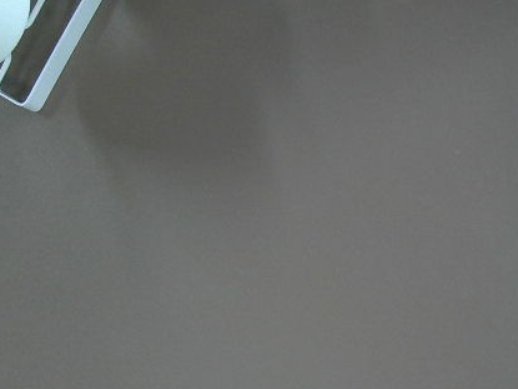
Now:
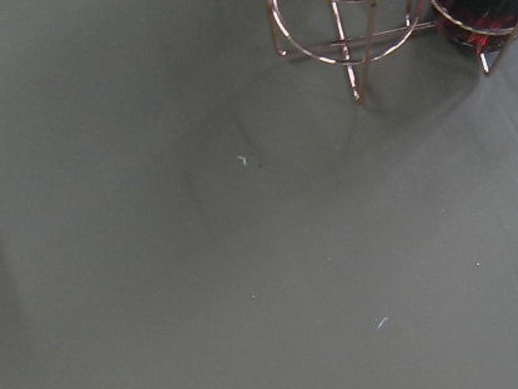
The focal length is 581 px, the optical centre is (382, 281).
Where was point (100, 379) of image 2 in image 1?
[430, 75]
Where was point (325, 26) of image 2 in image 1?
out of view
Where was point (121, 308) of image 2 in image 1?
[458, 8]
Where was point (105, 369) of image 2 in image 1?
[436, 66]
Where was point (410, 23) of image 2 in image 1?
out of view
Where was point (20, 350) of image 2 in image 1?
[359, 37]
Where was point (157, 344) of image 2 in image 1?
[488, 49]
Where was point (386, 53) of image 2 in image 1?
out of view
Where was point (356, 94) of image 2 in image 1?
out of view
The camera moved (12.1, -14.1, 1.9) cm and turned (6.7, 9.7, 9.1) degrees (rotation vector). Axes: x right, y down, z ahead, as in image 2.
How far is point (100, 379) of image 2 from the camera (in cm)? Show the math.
In image 1: (430, 75)
Lens distortion: small
With the camera's turn undone = (430, 75) rotated by (-6.7, -9.7, -9.1) degrees = (305, 151)
Disparity in y = 151 - 379 = -228 px
Pixels from centre = 151 - 281 = -130 px
Depth = (focal length * move down - pixels from centre * move ahead) / disparity = (581 * (-14.1) - (-130) * 1.9) / (-228) = (-8192.1 - (-247)) / (-228) = -7945.1 / (-228) = 34.8 cm
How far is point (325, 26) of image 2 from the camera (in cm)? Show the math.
In image 1: out of view, so can't triangulate
Estimated depth ~ 39.0 cm
